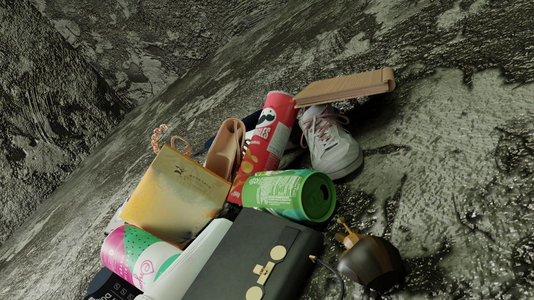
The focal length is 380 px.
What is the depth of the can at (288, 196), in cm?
60.6
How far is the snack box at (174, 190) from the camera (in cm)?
72.5
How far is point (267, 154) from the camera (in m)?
0.684
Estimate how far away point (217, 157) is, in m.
0.708
